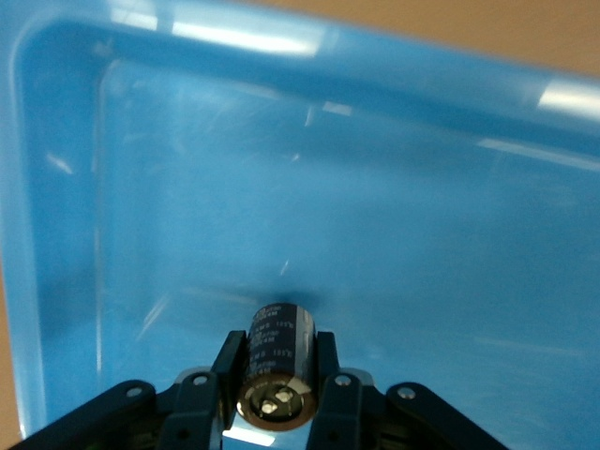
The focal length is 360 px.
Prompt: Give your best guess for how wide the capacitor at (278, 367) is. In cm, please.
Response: Approximately 2.5 centimetres.

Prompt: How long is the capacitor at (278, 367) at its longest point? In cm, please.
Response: Roughly 4.9 centimetres at its longest.

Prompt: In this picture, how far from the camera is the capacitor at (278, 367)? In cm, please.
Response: Maybe 12.5 centimetres.

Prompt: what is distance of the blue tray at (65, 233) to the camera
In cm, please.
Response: It's about 15.1 centimetres away.

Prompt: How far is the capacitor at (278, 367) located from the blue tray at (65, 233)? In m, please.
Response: About 0.106 metres.

